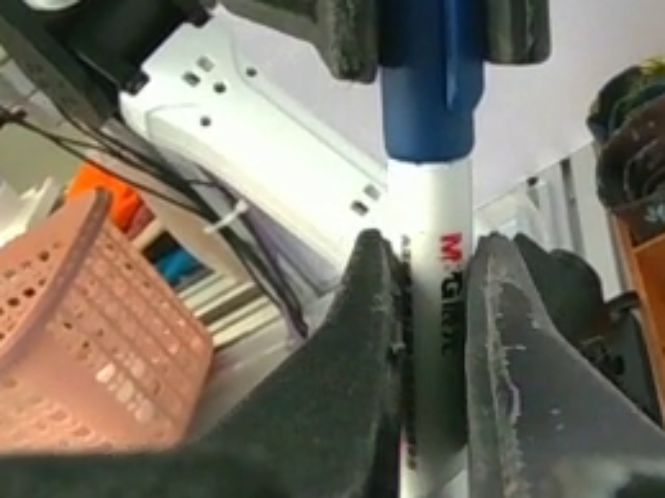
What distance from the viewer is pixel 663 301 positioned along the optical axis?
642 mm

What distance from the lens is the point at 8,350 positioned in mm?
810

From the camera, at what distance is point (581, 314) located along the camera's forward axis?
54.2 cm

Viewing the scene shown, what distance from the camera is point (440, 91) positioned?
127 millimetres

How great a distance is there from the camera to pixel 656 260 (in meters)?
0.64

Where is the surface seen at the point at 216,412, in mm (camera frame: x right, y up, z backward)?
(-89, -129, -928)

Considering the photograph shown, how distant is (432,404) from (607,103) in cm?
69.5

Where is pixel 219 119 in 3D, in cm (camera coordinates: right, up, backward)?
(-5.4, 6.4, -55.1)

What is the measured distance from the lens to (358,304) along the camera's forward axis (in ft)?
0.38

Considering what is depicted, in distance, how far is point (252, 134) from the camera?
550 millimetres

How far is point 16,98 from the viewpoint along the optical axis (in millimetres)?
849

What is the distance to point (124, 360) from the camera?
0.89 meters

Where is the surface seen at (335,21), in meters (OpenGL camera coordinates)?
(0.000, 0.025, -0.119)

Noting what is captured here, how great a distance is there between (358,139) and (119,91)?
32.5cm

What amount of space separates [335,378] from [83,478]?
0.199 feet
